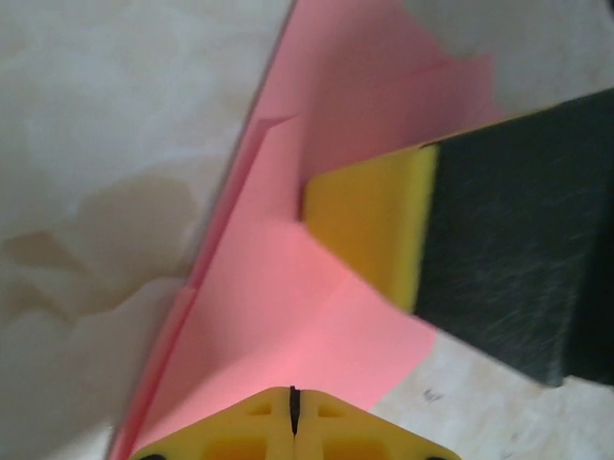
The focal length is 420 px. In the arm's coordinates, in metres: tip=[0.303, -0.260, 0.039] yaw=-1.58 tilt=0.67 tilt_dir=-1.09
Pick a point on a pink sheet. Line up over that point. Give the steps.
Pink sheet: at (361, 85)
Spot straight below the gripper: (242, 373)
Error right in the picture ~ 0.038 m
Error up in the picture ~ 0.079 m
Picture right, in the arm's axes = (cos(yaw), sin(yaw)) = (cos(-1.58), sin(-1.58)) = (-0.009, -1.000)
Picture up, in the arm's axes = (-sin(yaw), cos(yaw)) = (1.000, -0.009)
Move = error right * picture right + error up * picture up = 0.038 * (-0.009, -1.000) + 0.079 * (1.000, -0.009) = (0.079, -0.039) m
Goal = tip + move = (0.303, -0.260) + (0.079, -0.039) = (0.382, -0.299) m
Length of the move = sqrt(0.079**2 + (-0.039)**2) = 0.088 m
Already lined up (within 0.02 m)? 0.088 >= 0.02, so no
